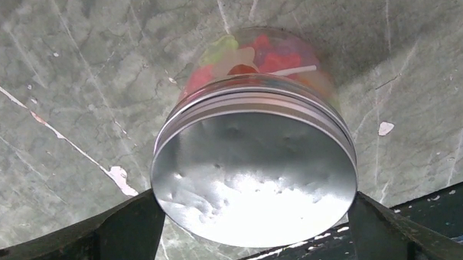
Report the depth value at the round lid. Round it.
=> 12 centimeters
How far should the jaws open to grab the round lid? Round it.
=> 8 centimeters
